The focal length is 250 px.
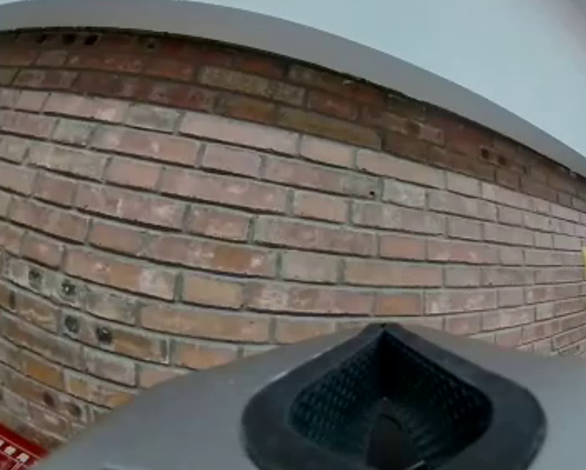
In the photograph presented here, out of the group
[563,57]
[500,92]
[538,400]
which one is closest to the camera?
[538,400]

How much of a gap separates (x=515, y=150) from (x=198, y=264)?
89.9cm

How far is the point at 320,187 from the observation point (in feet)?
1.600

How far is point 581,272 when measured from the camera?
54.6cm

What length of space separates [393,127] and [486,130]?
33.1 centimetres

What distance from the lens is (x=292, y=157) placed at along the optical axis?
48.9 centimetres

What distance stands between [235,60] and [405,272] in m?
0.587

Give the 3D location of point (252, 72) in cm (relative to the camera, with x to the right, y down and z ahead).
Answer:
(-10.6, -33.9, 48.8)

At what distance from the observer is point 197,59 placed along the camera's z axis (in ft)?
1.571

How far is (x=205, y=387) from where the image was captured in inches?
2.84

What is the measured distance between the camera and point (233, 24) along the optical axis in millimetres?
384

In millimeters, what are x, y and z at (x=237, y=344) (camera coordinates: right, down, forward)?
(-104, 193, 458)

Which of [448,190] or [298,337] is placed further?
[448,190]

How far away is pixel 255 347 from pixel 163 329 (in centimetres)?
16.3

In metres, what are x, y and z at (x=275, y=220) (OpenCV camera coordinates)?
(-0.032, -0.026, 0.477)

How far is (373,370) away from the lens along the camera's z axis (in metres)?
0.100

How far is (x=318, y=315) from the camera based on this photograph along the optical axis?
1.545 ft

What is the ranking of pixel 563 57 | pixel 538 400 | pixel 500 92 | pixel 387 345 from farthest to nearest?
pixel 563 57 > pixel 500 92 > pixel 387 345 > pixel 538 400

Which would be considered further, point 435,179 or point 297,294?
point 435,179

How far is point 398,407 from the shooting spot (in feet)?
0.304

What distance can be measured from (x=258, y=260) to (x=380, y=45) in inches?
18.10

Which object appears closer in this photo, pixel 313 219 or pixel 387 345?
pixel 387 345

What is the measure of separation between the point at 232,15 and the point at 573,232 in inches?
48.21
